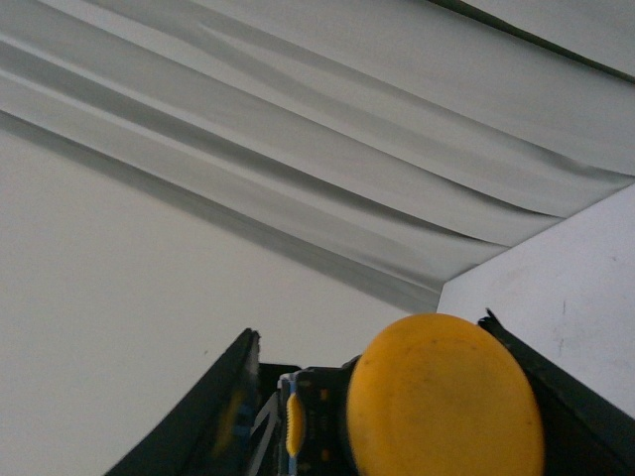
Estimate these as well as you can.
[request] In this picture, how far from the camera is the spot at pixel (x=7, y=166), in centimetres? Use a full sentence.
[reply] From the viewpoint of this photo, the spot at pixel (x=7, y=166) is 76.6 centimetres away.
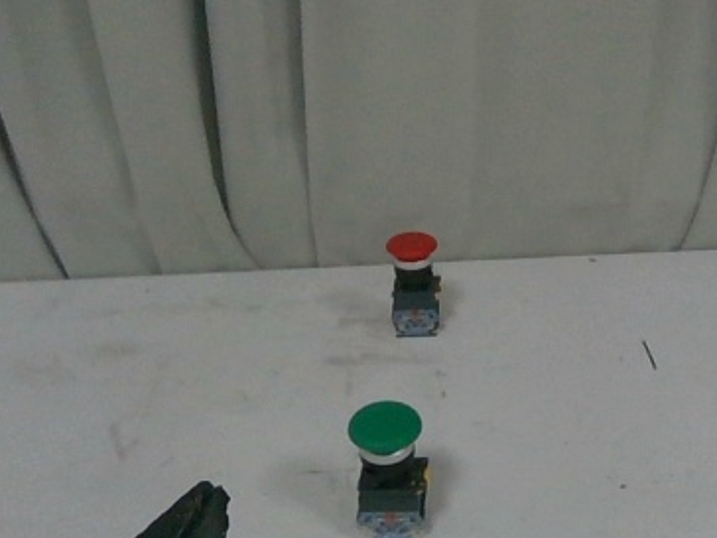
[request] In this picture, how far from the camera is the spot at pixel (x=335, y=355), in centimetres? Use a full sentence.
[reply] From the viewpoint of this photo, the spot at pixel (x=335, y=355) is 59.3 centimetres away.
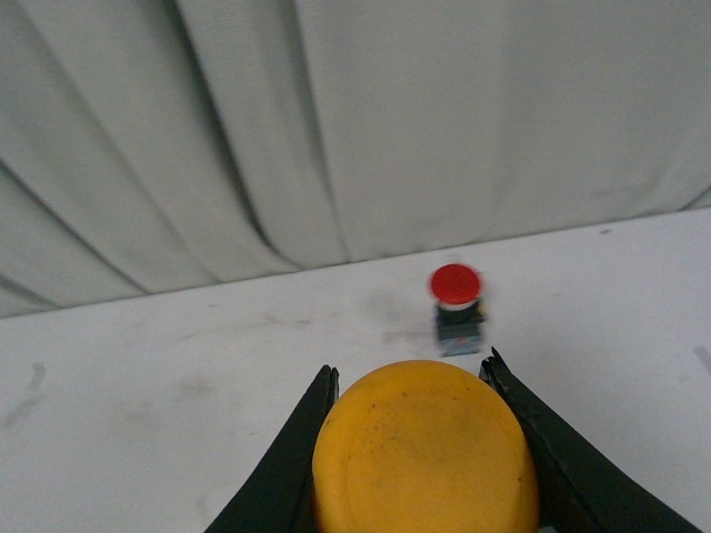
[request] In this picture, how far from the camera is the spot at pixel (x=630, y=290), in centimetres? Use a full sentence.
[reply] From the viewpoint of this photo, the spot at pixel (x=630, y=290) is 36.8 centimetres away.
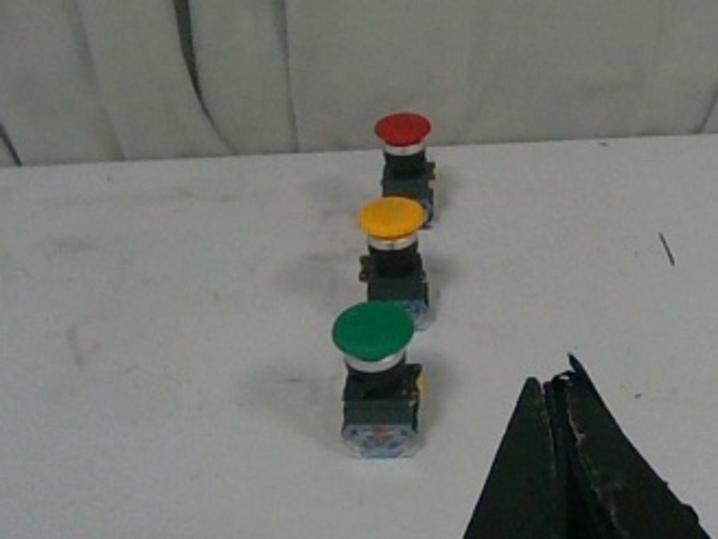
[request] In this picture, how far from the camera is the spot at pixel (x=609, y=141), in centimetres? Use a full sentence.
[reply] From the viewpoint of this photo, the spot at pixel (x=609, y=141) is 68.5 centimetres away.
